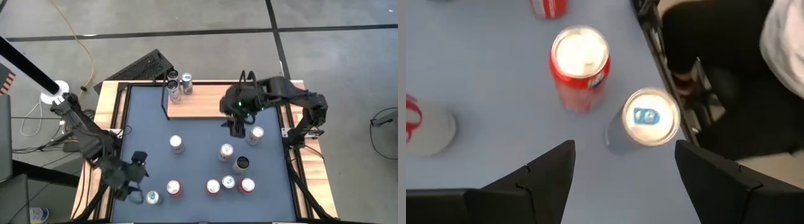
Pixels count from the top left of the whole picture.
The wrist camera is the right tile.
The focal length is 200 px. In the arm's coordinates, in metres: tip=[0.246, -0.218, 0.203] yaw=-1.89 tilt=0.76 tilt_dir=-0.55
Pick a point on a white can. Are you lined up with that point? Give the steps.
White can: at (428, 127)
Spot straight below the gripper: (587, 176)
Gap right in the picture ≈ -0.181 m
Gap up in the picture ≈ 0.045 m
Picture right, in the arm's axes = (cos(yaw), sin(yaw)) = (cos(-1.89), sin(-1.89)) = (-0.314, -0.949)
Picture up, in the arm's axes = (-sin(yaw), cos(yaw)) = (0.949, -0.314)
Move = gap right × picture right + gap up × picture up = -0.181 × (-0.314, -0.949) + 0.045 × (0.949, -0.314) = (0.100, 0.158) m
Goal = tip + move = (0.246, -0.218) + (0.100, 0.158) = (0.346, -0.060) m
Distance to move = √(0.100² + 0.158²) = 0.187 m
Lined up (within 0.02 m)? 0.187 ≥ 0.02, so no
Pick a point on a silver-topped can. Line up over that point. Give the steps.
Silver-topped can: at (645, 121)
Spot straight below the gripper: (587, 176)
Gap right in the picture ≈ 0.031 m
Gap up in the picture ≈ 0.033 m
Picture right, in the arm's axes = (cos(yaw), sin(yaw)) = (cos(-1.89), sin(-1.89)) = (-0.314, -0.949)
Picture up, in the arm's axes = (-sin(yaw), cos(yaw)) = (0.949, -0.314)
Move = gap right × picture right + gap up × picture up = 0.031 × (-0.314, -0.949) + 0.033 × (0.949, -0.314) = (0.022, -0.040) m
Goal = tip + move = (0.246, -0.218) + (0.022, -0.040) = (0.268, -0.258) m
Distance to move = √(0.022² + (-0.040)²) = 0.046 m
Lined up already (within 0.02 m)? 0.046 ≥ 0.02, so no
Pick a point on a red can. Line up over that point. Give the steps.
Red can: at (580, 65)
Spot straight below the gripper: (587, 176)
Gap right in the picture ≈ -0.025 m
Gap up in the picture ≈ 0.083 m
Picture right, in the arm's axes = (cos(yaw), sin(yaw)) = (cos(-1.89), sin(-1.89)) = (-0.314, -0.949)
Picture up, in the arm's axes = (-sin(yaw), cos(yaw)) = (0.949, -0.314)
Move = gap right × picture right + gap up × picture up = -0.025 × (-0.314, -0.949) + 0.083 × (0.949, -0.314) = (0.087, -0.002) m
Goal = tip + move = (0.246, -0.218) + (0.087, -0.002) = (0.333, -0.220) m
Distance to move = √(0.087² + (-0.002)²) = 0.087 m
Lined up already (within 0.02 m)? 0.087 ≥ 0.02, so no
